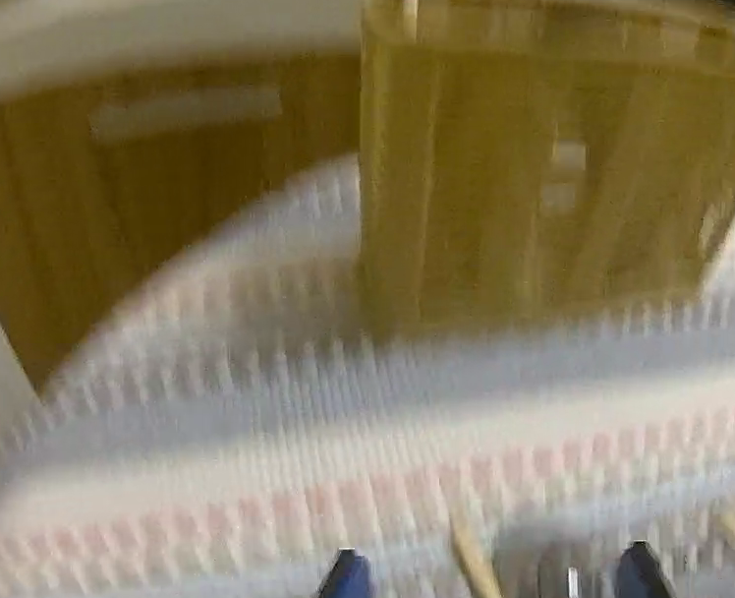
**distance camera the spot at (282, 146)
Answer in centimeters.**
44.6

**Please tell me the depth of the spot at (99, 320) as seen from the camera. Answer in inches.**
21.1

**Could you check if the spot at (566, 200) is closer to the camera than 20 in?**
Yes.

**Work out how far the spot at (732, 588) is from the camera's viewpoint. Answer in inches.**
7.1

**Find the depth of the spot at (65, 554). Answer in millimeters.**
198

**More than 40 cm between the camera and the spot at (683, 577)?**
No.

